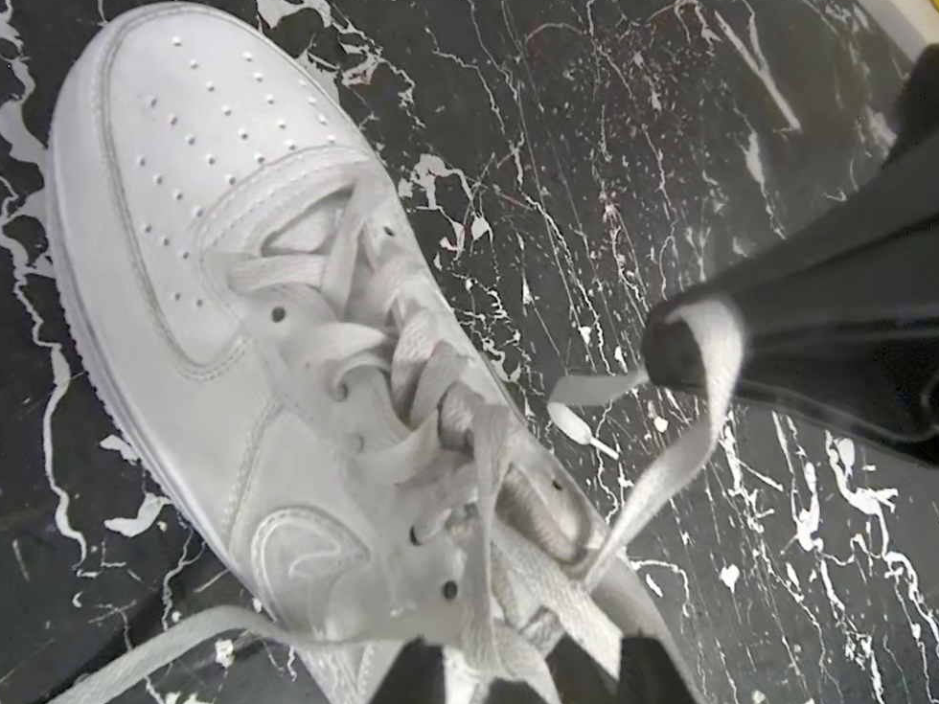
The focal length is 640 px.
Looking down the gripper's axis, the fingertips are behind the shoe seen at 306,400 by 3in.
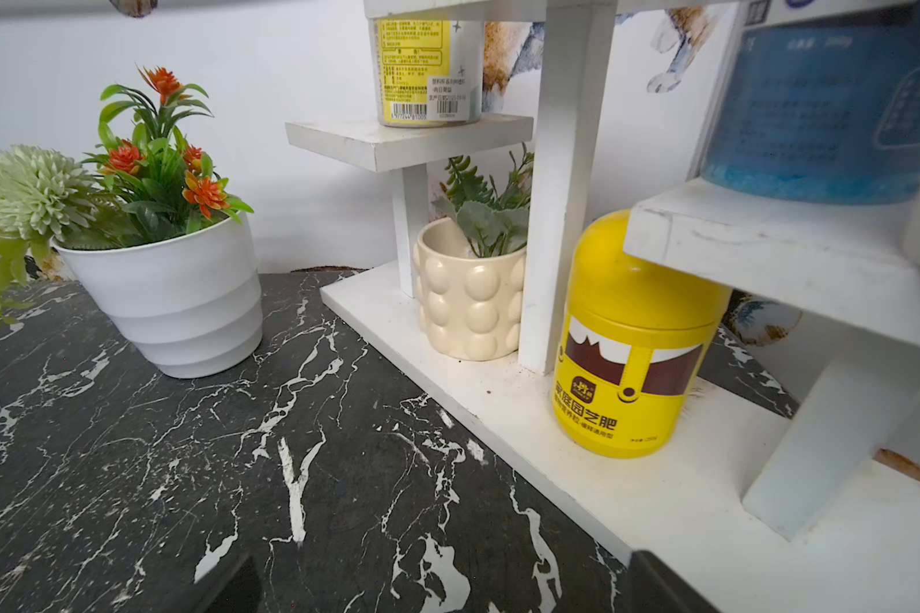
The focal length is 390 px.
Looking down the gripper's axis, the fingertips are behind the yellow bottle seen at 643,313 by 4in.
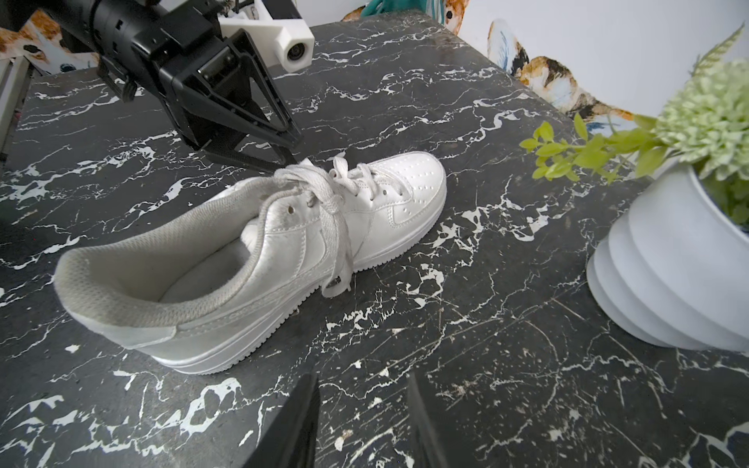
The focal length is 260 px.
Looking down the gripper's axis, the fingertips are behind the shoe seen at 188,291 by 3in.
